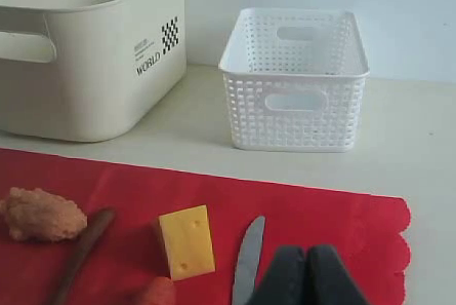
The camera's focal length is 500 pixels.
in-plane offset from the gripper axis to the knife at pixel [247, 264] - 39mm to the left and 141mm down.
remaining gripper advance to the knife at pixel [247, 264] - 218mm.
